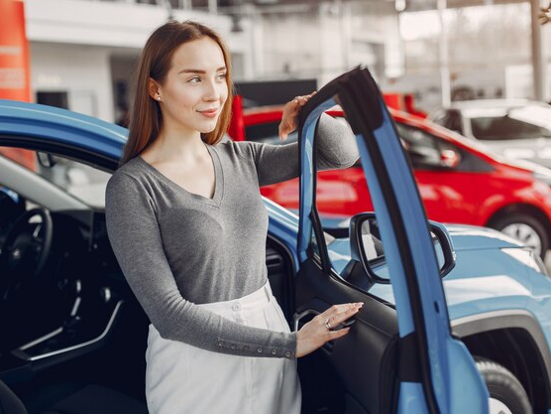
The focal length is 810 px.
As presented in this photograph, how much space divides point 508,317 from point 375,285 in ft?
1.77

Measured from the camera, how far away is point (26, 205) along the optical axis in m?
3.75

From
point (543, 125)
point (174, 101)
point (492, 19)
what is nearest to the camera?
point (174, 101)

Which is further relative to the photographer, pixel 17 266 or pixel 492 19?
pixel 492 19

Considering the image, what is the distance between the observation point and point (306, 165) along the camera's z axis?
7.44ft

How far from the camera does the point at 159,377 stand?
1.97 m

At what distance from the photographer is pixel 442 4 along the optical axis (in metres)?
26.3

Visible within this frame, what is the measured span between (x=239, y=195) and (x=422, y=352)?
62 centimetres

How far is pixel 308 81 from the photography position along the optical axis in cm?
1111

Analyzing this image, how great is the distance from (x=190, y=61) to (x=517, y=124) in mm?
8617

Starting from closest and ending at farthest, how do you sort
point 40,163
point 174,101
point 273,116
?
point 174,101
point 40,163
point 273,116

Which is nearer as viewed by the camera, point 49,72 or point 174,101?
point 174,101

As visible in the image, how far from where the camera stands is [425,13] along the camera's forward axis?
27.0 m

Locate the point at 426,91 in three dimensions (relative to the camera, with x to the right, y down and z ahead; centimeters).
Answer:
(397, -302, 2133)

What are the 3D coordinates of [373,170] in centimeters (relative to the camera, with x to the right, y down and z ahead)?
(19, -7, 160)

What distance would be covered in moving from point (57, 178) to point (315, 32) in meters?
23.7

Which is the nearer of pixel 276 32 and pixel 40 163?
pixel 40 163

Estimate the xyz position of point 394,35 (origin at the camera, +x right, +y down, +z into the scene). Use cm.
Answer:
(484, -695, 3293)

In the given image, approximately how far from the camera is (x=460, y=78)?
20997 mm

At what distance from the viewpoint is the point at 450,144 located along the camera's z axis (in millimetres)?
7044

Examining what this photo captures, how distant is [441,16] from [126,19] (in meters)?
11.5

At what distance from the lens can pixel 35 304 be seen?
3343 millimetres

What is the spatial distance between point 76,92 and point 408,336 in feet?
67.9
